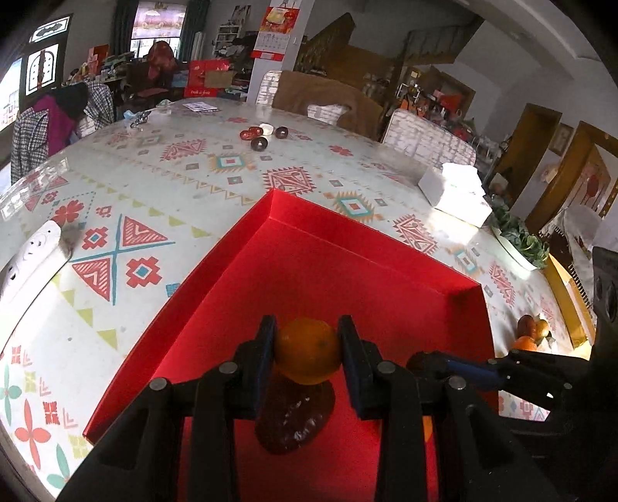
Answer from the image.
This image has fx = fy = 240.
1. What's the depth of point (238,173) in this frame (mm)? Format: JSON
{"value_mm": 283}
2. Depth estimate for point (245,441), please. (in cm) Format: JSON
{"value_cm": 9.8}
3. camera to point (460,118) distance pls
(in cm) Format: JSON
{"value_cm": 206.6}
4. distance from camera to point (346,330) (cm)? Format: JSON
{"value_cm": 10.3}
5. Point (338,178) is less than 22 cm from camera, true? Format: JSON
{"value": false}
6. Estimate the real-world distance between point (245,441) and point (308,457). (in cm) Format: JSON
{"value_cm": 3.6}
